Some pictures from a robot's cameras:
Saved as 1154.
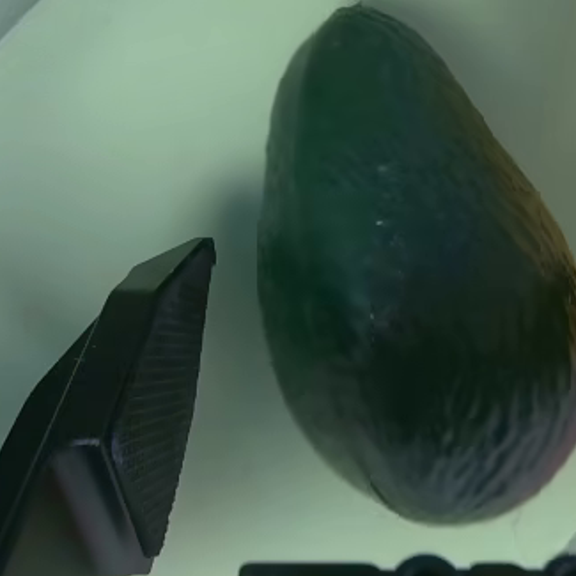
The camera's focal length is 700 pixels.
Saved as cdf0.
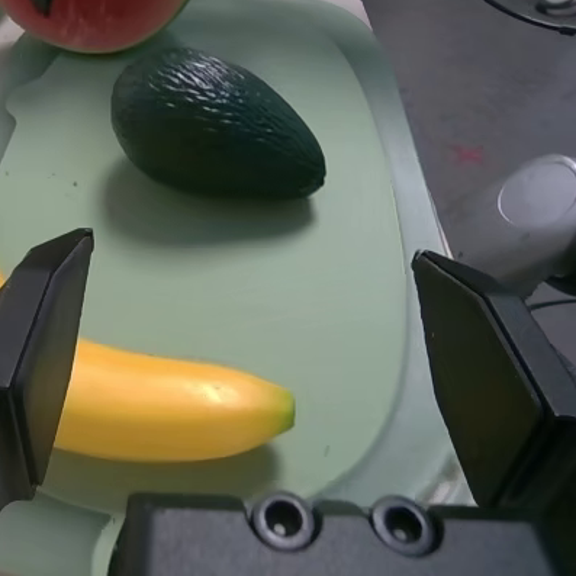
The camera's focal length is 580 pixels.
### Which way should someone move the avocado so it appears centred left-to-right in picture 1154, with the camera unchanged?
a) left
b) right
a

